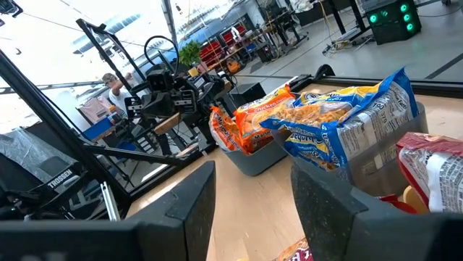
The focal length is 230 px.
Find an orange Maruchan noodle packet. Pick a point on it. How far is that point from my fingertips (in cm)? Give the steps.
Where the fingertips would meet: pixel (254, 170), depth ~ 10.9 cm
Orange Maruchan noodle packet: pixel (222, 125), depth ~ 49.2 cm
Forward = object depth - fingertip depth = 49.2 - 10.9 = 38.3 cm
Right of the fingertips ~ -3.1 cm
Down from the fingertips ~ -3.0 cm
Distance = sqrt(forward**2 + right**2 + down**2) = sqrt(38.3**2 + (-3.1)**2 + (-3.0)**2) = 38.5 cm
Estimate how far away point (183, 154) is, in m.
0.797
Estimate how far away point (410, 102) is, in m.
0.244
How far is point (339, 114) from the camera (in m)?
0.265
